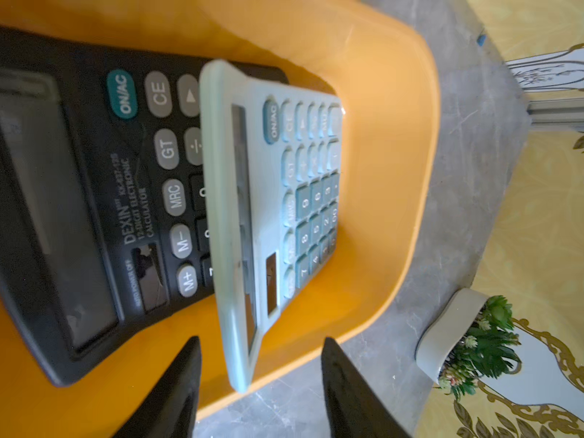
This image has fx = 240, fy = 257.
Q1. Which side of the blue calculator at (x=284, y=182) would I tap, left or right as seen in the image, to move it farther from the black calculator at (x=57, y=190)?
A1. Left

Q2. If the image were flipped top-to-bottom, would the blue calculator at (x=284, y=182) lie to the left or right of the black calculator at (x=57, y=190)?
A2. Right

